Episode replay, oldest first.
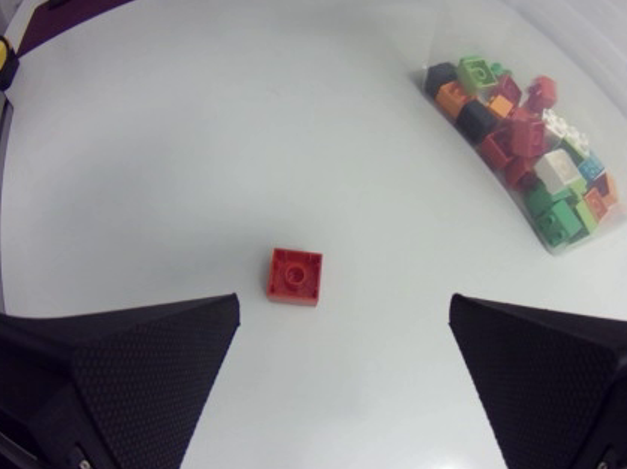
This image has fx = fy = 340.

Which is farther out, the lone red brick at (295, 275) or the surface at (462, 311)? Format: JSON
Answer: {"result": "lone red brick at (295, 275)"}
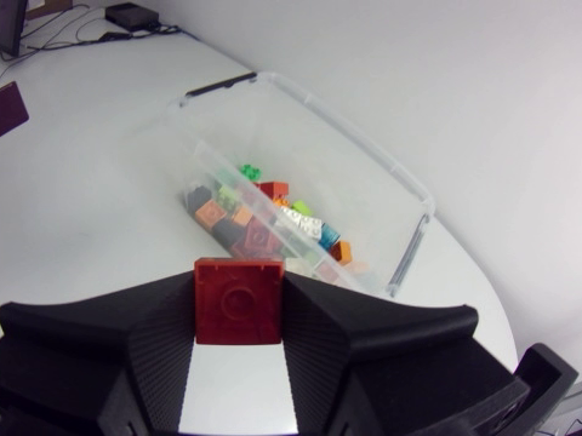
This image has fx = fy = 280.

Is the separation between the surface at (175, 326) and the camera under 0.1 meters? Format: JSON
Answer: {"result": true}
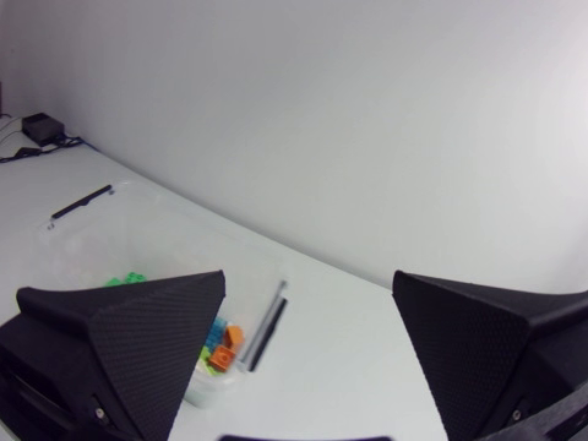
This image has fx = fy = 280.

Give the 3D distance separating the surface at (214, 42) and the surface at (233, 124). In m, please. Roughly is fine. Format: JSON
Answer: {"result_m": 0.19}
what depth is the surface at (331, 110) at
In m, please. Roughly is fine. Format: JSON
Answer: {"result_m": 0.49}
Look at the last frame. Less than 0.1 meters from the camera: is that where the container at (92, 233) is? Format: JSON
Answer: {"result": false}
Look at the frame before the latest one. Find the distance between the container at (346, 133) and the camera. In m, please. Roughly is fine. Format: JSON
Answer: {"result_m": 0.33}
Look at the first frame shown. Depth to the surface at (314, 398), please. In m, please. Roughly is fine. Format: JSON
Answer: {"result_m": 0.20}
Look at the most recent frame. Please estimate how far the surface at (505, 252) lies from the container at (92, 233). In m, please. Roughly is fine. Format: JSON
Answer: {"result_m": 0.79}
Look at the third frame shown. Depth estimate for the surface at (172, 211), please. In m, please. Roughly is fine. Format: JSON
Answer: {"result_m": 0.35}
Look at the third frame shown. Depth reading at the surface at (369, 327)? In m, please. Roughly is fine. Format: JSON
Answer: {"result_m": 0.50}
